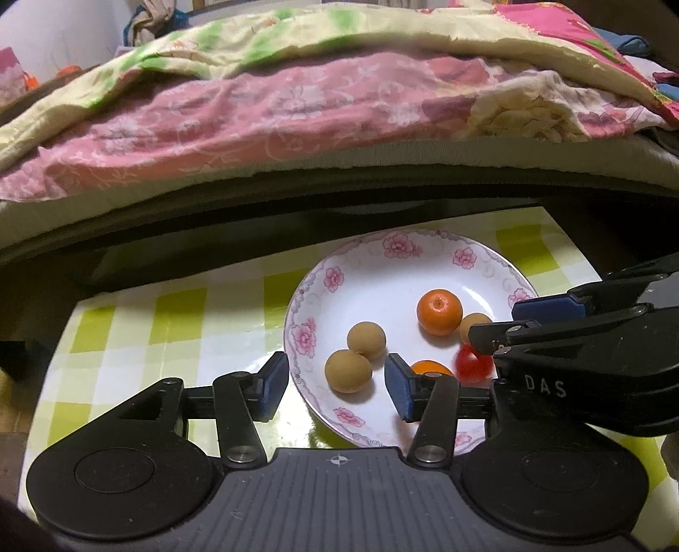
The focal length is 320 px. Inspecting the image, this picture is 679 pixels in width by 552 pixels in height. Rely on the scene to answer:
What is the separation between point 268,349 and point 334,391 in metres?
0.068

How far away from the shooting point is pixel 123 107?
209mm

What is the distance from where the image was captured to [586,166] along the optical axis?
0.239 m

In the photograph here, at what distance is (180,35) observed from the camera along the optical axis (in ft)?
0.820

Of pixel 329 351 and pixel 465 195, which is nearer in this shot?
pixel 329 351

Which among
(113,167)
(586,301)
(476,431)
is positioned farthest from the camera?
(113,167)

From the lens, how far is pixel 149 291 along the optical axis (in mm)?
282

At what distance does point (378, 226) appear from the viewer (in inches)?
11.18

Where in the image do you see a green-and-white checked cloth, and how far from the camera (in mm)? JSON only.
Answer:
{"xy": [140, 323], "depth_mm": 256}

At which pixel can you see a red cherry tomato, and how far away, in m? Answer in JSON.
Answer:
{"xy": [471, 363], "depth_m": 0.179}

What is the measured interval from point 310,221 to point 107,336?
0.750ft

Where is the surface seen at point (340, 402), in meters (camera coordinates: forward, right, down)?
(0.184, 0.001, 0.070)

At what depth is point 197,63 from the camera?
21.6 centimetres

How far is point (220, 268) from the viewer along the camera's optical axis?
28.8 centimetres

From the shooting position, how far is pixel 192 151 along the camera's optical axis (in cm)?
19.2

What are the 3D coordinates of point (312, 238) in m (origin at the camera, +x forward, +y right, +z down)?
(0.284, -0.023, -0.043)

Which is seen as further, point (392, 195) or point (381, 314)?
point (392, 195)

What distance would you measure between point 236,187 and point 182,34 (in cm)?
23.6

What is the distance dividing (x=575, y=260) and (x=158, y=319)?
40.8 cm
